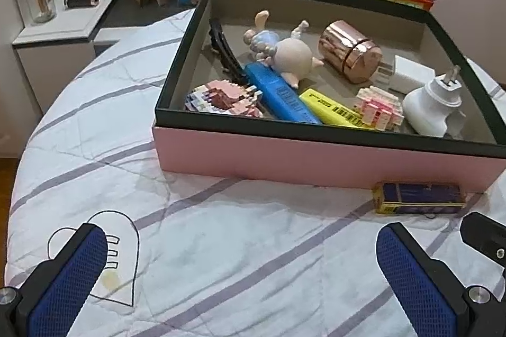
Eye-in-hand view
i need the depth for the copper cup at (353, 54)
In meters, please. 0.290
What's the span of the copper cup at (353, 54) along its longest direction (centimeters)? 6.6
